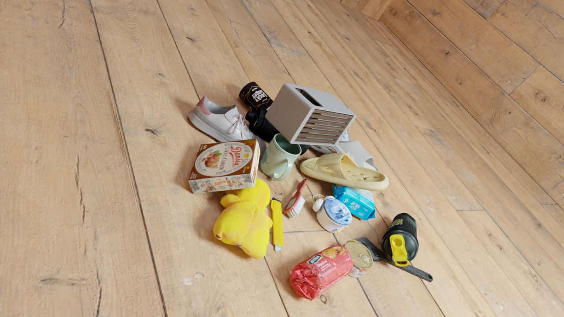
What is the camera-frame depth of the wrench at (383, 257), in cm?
111.6
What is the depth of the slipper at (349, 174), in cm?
117.2
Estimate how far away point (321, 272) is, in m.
0.85
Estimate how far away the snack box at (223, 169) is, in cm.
94.1
